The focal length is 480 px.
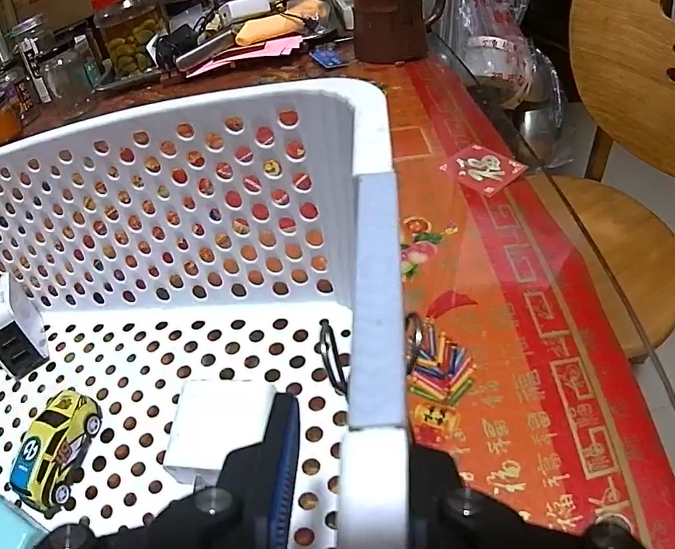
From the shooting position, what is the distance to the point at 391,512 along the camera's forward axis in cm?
6.7

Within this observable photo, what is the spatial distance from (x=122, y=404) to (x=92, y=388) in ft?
0.083

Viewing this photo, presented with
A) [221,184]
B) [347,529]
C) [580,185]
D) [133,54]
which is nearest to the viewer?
[347,529]

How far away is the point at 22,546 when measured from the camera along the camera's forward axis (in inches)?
5.75

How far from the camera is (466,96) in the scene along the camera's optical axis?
17.31 inches

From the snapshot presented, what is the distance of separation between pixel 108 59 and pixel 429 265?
59.9 cm

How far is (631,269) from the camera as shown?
29.32 inches

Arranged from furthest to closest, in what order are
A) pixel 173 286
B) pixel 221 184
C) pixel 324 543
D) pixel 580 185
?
1. pixel 580 185
2. pixel 173 286
3. pixel 221 184
4. pixel 324 543

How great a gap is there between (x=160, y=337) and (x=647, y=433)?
0.262 meters

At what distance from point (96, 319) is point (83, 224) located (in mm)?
68

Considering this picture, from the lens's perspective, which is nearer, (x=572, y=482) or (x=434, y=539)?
(x=434, y=539)

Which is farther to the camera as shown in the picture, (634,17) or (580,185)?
(580,185)

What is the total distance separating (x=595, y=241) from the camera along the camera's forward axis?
800 millimetres

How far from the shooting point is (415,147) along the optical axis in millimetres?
380

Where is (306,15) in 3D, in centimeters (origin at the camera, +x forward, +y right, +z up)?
(58.0, -4.1, 35.3)

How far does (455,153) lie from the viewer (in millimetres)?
367

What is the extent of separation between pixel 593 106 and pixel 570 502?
0.826 metres

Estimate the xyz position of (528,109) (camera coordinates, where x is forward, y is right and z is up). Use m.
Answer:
(0.864, 0.385, 0.334)

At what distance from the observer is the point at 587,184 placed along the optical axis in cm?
91.7

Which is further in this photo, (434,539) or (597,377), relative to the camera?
(597,377)

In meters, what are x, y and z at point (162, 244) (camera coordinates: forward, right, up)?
(0.238, -0.092, 0.016)

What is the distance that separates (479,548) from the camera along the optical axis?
0.215 feet

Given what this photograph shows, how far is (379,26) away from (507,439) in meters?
0.465
